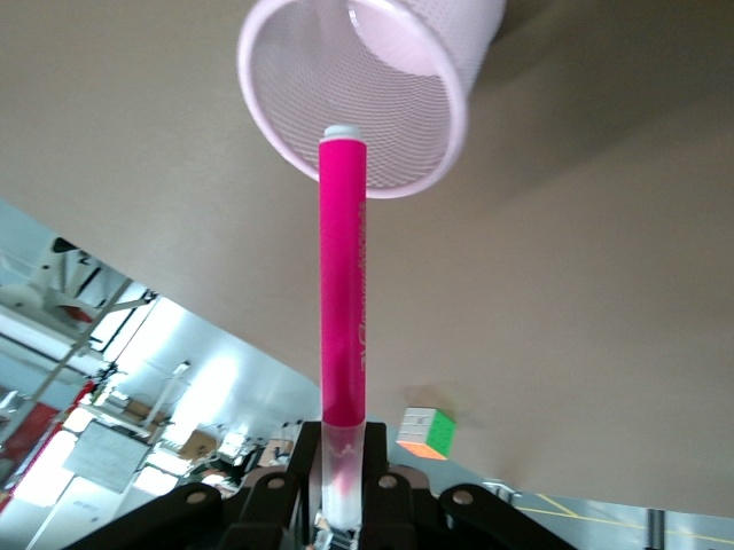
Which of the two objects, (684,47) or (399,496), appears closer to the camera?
(399,496)

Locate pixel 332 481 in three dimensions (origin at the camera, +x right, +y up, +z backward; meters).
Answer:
(-0.012, -0.065, -0.142)

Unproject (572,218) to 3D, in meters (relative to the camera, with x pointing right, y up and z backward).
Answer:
(0.132, 0.040, -0.288)

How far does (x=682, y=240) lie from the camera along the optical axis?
0.894ft

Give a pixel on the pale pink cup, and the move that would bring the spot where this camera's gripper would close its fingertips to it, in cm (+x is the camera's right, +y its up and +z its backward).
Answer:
(379, 103), offset (1.4, 14.8, -5.1)

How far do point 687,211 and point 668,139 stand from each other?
2.16 inches

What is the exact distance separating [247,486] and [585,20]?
226 mm

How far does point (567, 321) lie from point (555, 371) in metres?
0.10

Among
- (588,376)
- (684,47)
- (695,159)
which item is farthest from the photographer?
(588,376)

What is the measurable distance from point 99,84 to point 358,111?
24.4cm

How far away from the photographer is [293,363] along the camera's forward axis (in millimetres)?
746

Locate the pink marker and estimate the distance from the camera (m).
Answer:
[344,297], 0.135 m

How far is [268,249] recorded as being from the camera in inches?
17.86

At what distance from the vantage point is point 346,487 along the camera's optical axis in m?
0.14

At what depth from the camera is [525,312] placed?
1.295ft

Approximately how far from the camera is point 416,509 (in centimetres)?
11.1

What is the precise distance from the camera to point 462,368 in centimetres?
53.7

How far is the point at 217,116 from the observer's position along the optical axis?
31.9 cm

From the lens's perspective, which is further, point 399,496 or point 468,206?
point 468,206
